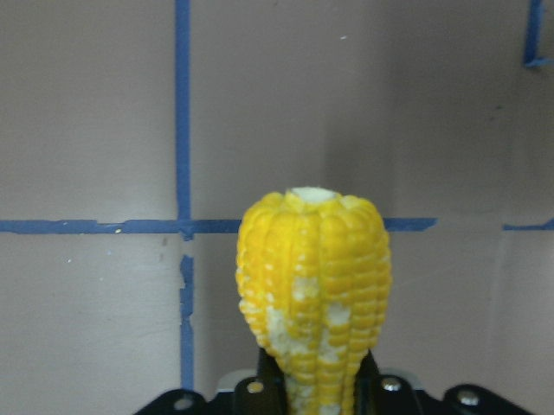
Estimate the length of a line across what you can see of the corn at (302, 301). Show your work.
Actual size ≈ 4.8 cm
Endpoints: (241, 301), (386, 301)
Size in pixels = 386 − 241 = 145 px
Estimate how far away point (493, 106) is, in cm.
31.0
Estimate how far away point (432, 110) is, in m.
0.31
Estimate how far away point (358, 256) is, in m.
0.12
